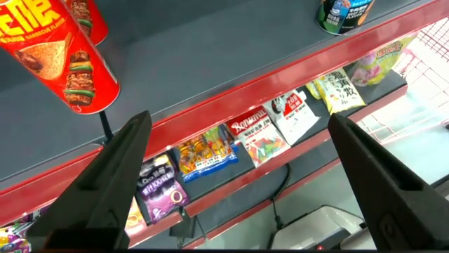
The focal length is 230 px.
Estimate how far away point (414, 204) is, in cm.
7.4
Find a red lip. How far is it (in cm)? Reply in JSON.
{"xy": [232, 98], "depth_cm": 29.4}
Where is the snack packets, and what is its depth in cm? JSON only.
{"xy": [259, 140], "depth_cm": 67.9}
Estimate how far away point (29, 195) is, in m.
0.256
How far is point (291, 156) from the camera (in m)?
0.733
